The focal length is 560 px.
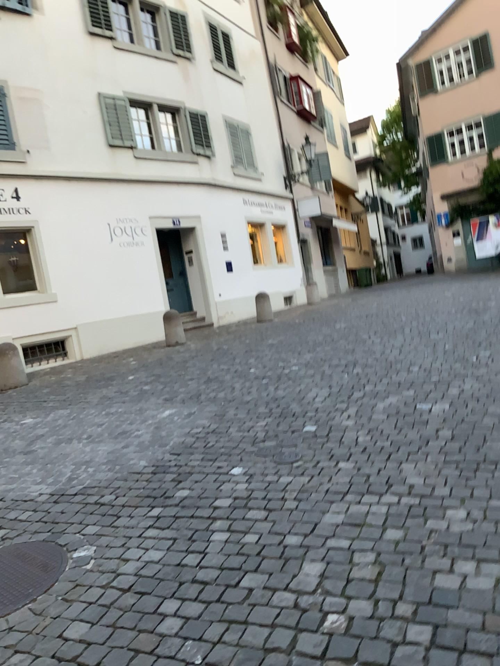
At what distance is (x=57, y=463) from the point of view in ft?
14.1

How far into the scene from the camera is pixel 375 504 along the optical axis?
2.84m

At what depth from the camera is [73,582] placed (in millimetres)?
2623

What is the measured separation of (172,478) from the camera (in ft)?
12.0

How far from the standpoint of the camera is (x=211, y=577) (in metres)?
2.46

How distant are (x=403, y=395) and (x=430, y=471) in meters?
1.19

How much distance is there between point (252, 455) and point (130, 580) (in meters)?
1.40

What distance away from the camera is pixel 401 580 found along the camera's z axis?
2.21 metres

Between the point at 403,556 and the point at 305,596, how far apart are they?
0.47m

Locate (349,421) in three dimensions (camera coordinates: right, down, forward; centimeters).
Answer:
(72, 69, 400)

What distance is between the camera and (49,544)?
3068 mm

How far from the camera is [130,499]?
3.45 meters

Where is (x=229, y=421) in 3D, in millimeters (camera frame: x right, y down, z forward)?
(-162, 790, 4605)

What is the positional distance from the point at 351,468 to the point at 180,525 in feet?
3.48

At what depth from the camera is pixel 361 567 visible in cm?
234

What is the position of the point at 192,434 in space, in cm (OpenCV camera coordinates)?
(-45, 87, 447)
